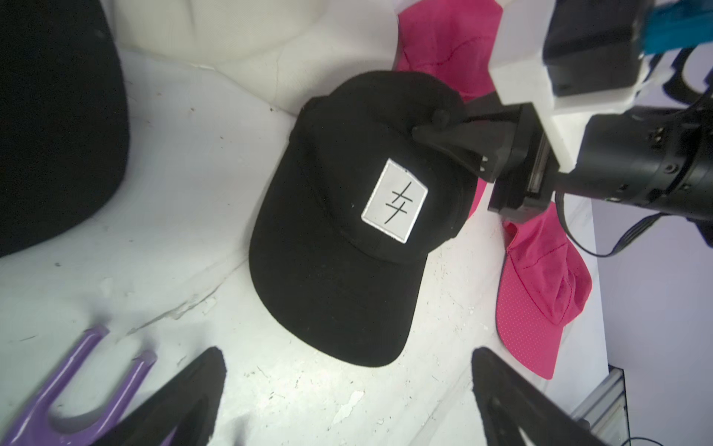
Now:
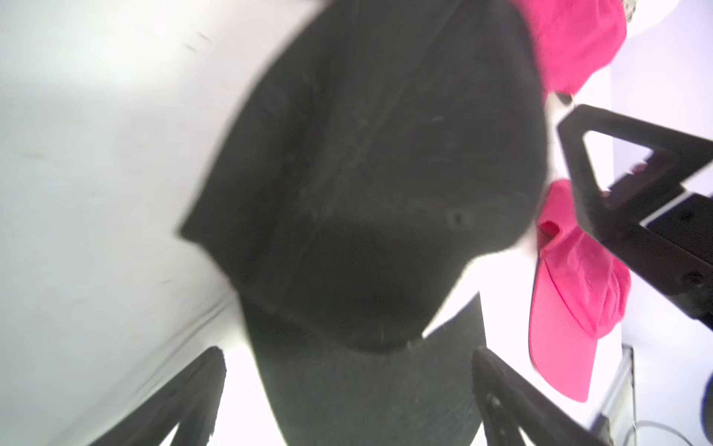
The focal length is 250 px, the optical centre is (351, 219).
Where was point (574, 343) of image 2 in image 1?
[535, 325]
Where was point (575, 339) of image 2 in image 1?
[537, 323]
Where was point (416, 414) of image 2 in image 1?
[395, 333]
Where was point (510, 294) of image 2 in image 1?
[477, 275]
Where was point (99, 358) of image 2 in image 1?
[232, 234]
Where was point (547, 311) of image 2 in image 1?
[511, 296]
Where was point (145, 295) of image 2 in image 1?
[253, 209]
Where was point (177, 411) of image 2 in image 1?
on the gripper
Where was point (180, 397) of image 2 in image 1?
on the gripper
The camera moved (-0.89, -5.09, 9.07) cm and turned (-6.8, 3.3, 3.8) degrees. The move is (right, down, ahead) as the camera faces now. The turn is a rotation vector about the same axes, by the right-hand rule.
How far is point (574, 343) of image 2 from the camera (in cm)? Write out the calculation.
Same point in image 1: (535, 325)
Lens distortion: small, but non-square pixels can throw off triangulation
Depth ≈ 27.2 cm
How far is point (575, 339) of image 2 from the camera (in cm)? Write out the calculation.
Same point in image 1: (537, 323)
Lens distortion: small
Corrected for the turn = (537, 323) rotated by (6.8, -3.3, -3.8) degrees = (514, 275)
Parallax in y = 275 - 339 = -64 px
Pixels from centre = 275 - 219 = 56 px
Depth = (focal length * move down - pixels from centre * move ahead) / parallax = (250 * (-5.09) - 56 * 9.07) / (-64) = (-1272.5 - 507.92) / (-64) = -1780.42 / (-64) = 27.8 cm
